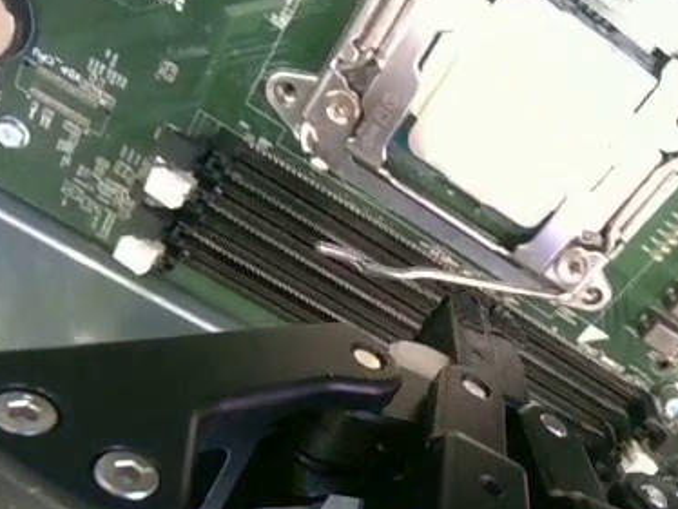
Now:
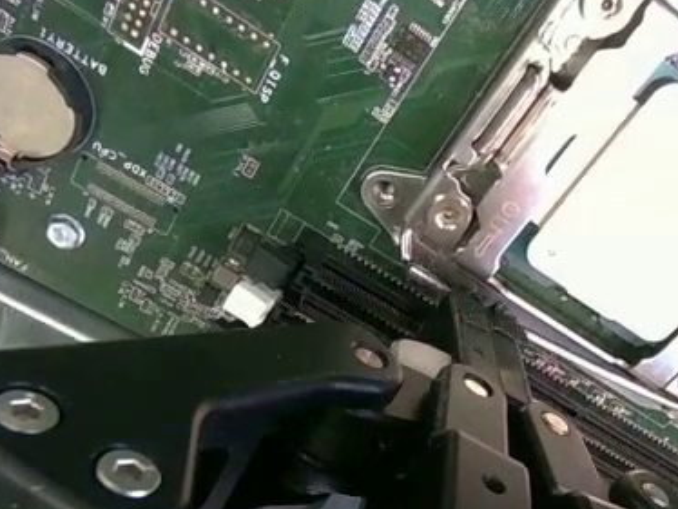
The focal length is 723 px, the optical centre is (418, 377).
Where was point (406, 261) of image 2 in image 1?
[307, 155]
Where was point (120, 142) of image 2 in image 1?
[56, 48]
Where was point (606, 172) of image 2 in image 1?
[469, 67]
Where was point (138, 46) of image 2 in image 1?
out of view
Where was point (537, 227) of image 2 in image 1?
[415, 117]
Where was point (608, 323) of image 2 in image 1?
[488, 211]
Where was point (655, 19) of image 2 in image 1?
out of view
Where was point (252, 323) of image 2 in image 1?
[171, 205]
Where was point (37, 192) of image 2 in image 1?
out of view
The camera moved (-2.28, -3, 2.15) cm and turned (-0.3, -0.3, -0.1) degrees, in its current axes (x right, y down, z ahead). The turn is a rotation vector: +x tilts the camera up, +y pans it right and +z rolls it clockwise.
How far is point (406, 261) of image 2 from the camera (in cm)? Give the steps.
In image 1: (307, 155)
Lens distortion: small
Corrected for the turn = (307, 155) rotated by (0.3, 0.3, 0.1) degrees = (311, 151)
Parallax in y = 151 - 261 = -110 px
Pixels from centre = 151 - 377 = -226 px
Depth = (focal length * move down - pixels from centre * move ahead) / parallax = (723 * (-3) - (-226) * 2.15) / (-110) = (-2169 - (-485.9)) / (-110) = -1683.1 / (-110) = 15.3 cm
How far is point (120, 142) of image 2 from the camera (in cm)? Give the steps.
In image 1: (56, 48)
Lens distortion: small
Corrected for the turn = (56, 48) rotated by (0.3, 0.3, 0.1) degrees = (60, 44)
Parallax in y = 44 - 142 = -98 px
Pixels from centre = 44 - 377 = -333 px
Depth = (focal length * move down - pixels from centre * move ahead) / parallax = (723 * (-3) - (-333) * 2.15) / (-98) = (-2169 - (-715.95)) / (-98) = -1453.05 / (-98) = 14.8 cm
